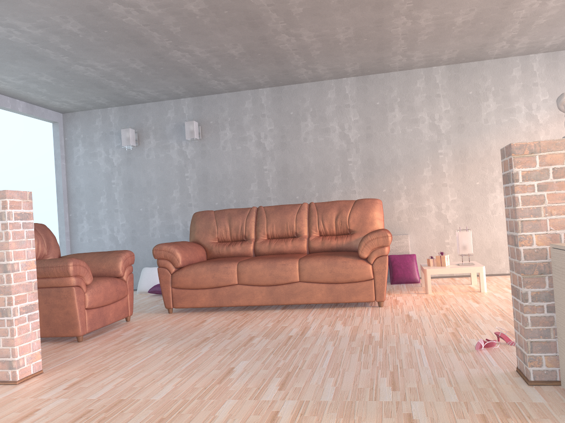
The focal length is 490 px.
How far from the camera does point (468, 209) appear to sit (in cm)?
563

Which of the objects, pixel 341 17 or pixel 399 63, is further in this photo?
pixel 399 63

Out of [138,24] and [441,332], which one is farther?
[138,24]

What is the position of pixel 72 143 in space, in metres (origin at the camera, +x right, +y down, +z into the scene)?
(-2.88, -0.93, 6.69)

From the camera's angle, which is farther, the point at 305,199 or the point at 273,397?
the point at 305,199

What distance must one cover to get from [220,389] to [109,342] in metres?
1.51

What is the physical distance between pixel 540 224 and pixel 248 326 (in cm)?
229

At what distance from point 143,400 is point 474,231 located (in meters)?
4.44

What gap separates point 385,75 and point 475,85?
1.02 metres

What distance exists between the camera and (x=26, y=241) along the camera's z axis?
2.78 m

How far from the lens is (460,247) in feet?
15.5

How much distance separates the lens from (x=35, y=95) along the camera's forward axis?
578cm

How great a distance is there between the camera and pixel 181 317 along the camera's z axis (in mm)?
4300

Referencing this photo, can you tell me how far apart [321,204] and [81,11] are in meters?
2.77

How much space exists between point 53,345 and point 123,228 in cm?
310

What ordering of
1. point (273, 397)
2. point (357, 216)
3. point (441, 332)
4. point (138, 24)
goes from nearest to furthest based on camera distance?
1. point (273, 397)
2. point (441, 332)
3. point (138, 24)
4. point (357, 216)

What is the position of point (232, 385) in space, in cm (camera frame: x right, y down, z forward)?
(-25, 85, 239)

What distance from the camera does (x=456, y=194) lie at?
18.6 ft

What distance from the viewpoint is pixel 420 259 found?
18.8 ft

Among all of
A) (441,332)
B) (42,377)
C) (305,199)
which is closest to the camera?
(42,377)

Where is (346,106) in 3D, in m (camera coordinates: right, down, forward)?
(0.77, -1.27, 5.93)

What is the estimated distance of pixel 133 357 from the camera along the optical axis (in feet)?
10.0

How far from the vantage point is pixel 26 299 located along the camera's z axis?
275 cm
